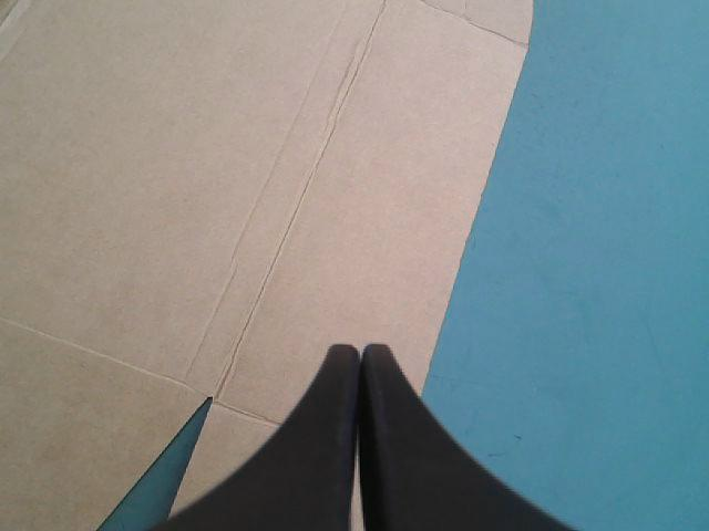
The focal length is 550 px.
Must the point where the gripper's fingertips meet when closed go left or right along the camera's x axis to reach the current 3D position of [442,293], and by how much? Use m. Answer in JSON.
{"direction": "right", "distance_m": 0.049}

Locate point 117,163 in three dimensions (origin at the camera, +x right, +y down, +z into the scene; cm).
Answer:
(-12.4, -4.1, 29.1)

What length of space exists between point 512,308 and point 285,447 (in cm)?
25.5

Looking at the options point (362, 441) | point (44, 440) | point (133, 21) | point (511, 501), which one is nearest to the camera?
point (511, 501)

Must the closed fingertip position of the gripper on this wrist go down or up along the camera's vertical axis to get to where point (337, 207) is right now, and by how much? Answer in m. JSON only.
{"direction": "up", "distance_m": 0.051}

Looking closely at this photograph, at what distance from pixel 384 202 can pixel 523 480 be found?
0.17m

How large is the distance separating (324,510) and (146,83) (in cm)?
29.4

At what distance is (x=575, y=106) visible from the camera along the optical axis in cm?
36.3

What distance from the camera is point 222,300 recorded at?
0.28 m

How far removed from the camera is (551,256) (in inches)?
12.89

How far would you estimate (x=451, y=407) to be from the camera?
11.40 inches

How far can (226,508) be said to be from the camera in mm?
62

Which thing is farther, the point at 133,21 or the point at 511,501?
the point at 133,21

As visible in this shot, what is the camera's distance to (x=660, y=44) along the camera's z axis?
394mm

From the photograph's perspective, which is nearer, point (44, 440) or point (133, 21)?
point (44, 440)

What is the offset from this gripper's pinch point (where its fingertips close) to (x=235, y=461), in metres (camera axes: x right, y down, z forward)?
(-0.057, 0.073, 0.139)

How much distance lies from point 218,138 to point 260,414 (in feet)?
0.49

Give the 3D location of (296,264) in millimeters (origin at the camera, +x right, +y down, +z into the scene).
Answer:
(-31, 13, 294)

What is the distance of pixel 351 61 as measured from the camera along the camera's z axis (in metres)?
0.34

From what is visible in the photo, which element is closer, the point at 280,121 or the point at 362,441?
the point at 362,441

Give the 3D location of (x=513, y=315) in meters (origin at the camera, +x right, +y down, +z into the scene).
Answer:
(0.091, 0.043, 0.311)

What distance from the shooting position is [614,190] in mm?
350

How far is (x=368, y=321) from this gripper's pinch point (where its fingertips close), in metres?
0.17

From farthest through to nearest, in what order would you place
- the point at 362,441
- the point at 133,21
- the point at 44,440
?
the point at 133,21 → the point at 44,440 → the point at 362,441

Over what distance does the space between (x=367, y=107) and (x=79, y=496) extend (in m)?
0.25

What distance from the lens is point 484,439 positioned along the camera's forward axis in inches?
11.36

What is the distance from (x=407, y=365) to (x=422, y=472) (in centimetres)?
22.2
